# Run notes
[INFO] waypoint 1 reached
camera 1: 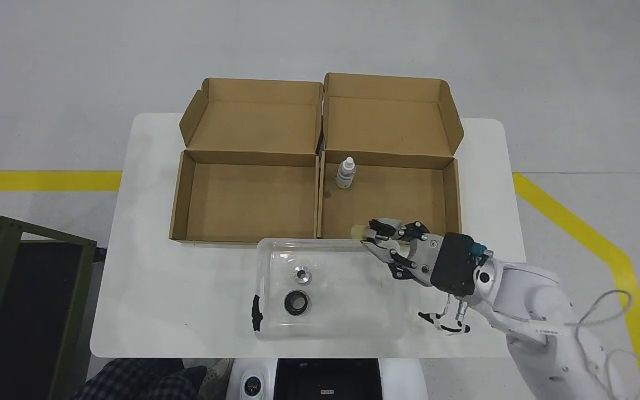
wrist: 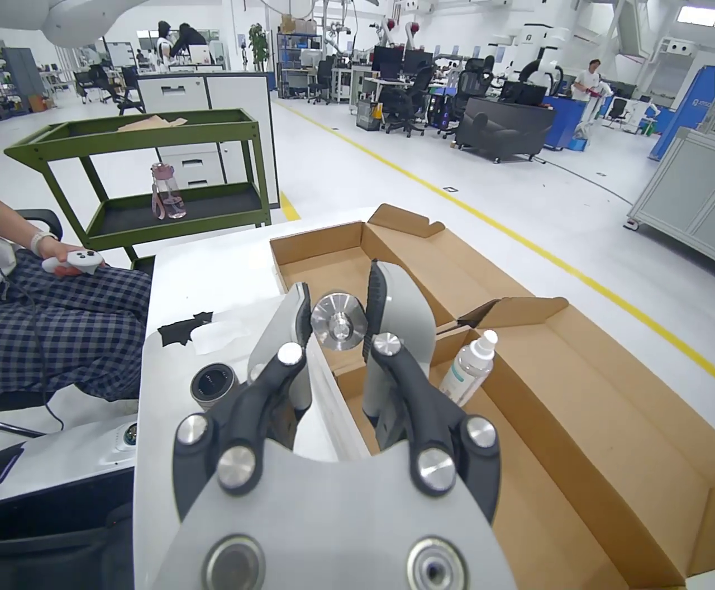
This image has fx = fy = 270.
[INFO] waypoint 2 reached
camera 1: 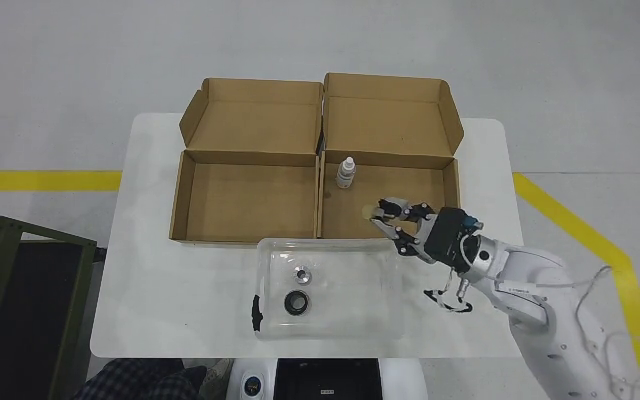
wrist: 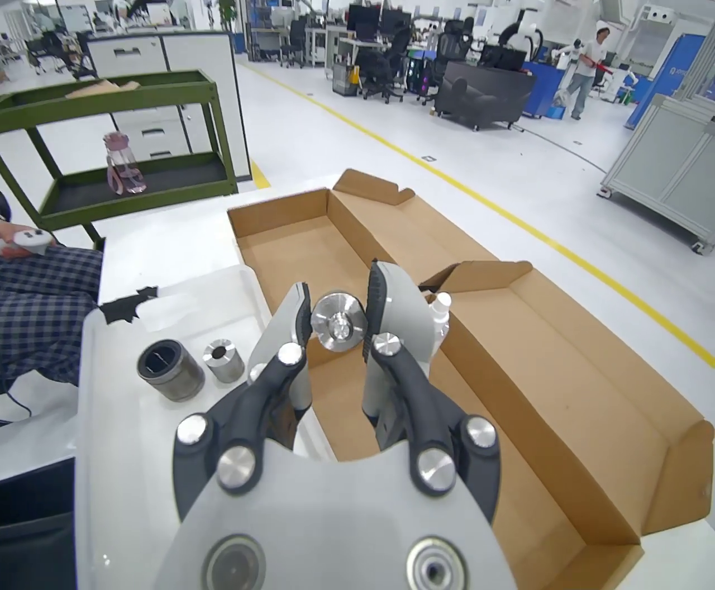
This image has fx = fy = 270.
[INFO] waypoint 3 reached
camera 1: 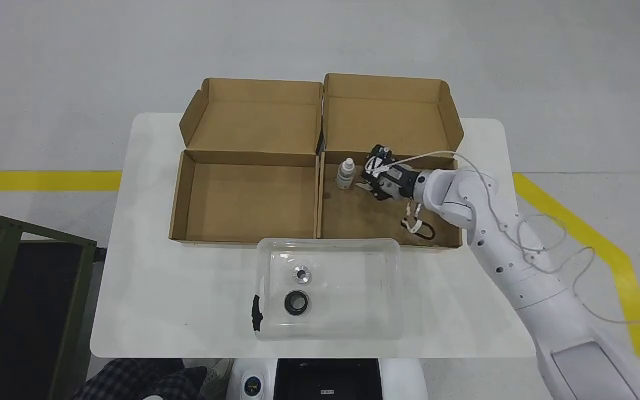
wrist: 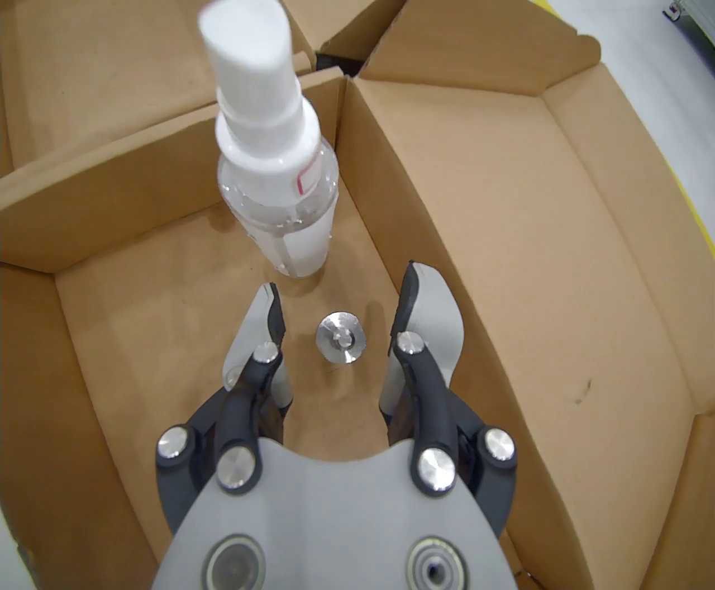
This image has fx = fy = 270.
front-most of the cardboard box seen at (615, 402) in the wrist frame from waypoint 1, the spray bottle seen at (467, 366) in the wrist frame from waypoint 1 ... The spray bottle.
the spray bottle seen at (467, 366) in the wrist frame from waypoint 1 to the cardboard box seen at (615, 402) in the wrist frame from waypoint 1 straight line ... 0.267 m.
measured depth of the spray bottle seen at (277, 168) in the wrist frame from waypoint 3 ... 0.069 m.
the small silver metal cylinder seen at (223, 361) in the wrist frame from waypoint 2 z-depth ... 0.323 m.
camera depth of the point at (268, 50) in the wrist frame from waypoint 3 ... 0.045 m.
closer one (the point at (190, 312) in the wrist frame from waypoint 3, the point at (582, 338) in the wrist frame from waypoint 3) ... The point at (582, 338) in the wrist frame from waypoint 3.
